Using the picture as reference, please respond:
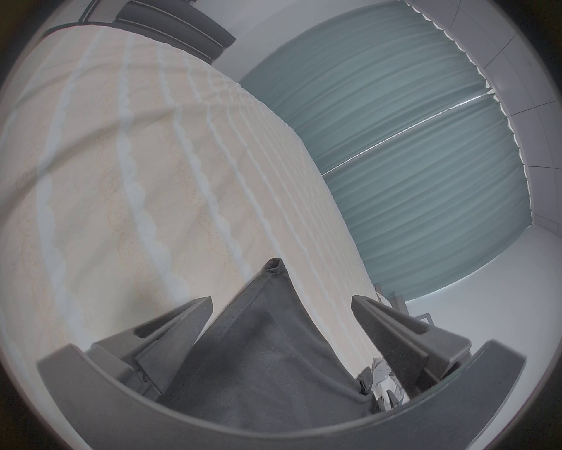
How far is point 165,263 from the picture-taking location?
97mm

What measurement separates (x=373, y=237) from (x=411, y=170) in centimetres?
72.5

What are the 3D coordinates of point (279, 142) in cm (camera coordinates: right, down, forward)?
(-0.5, -29.0, 49.5)

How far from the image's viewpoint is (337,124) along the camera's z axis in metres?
1.217

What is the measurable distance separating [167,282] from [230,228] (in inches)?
3.53

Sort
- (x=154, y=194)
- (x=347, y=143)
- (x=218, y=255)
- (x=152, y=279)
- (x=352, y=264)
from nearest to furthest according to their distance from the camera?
(x=152, y=279), (x=154, y=194), (x=218, y=255), (x=352, y=264), (x=347, y=143)

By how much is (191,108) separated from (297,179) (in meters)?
0.348

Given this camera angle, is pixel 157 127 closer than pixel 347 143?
Yes

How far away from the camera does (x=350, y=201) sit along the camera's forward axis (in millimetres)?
1349

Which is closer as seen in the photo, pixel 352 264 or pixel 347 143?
pixel 352 264

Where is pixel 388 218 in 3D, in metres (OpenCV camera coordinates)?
(1.011, -0.054, 1.234)

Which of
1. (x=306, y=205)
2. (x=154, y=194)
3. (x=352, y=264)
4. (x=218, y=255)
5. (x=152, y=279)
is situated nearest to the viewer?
(x=152, y=279)

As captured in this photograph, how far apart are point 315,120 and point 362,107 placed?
468mm

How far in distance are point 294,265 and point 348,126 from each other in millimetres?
1480

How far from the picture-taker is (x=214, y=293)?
120mm

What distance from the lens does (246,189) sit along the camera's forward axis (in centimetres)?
22.5

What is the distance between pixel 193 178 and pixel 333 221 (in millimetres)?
641

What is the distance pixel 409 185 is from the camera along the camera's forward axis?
1.079 meters

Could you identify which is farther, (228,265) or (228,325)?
(228,265)

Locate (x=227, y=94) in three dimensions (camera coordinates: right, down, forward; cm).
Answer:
(-13.8, -33.9, 30.7)

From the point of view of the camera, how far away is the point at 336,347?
0.766ft

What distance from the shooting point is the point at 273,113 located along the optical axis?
68.1 centimetres

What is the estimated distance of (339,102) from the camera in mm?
1143
